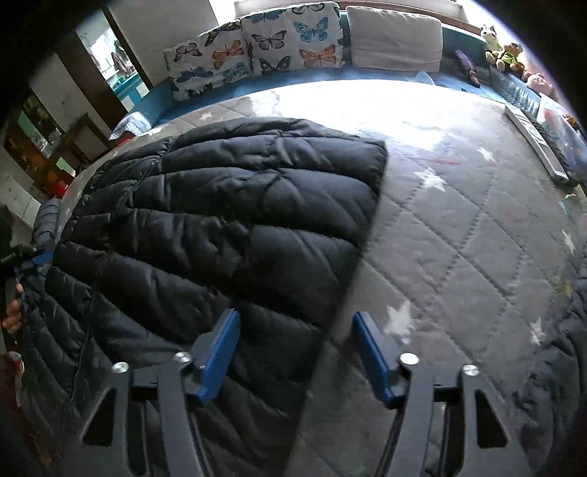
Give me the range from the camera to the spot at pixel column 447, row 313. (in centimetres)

10.3 centimetres.

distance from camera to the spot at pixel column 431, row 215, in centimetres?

12.9 centimetres.

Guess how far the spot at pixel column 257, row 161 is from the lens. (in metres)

0.138 metres.

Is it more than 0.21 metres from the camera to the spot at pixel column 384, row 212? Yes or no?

No.

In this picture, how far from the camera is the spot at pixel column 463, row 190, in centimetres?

13.1 centimetres.

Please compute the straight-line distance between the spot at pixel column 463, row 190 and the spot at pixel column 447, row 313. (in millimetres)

96 millimetres.

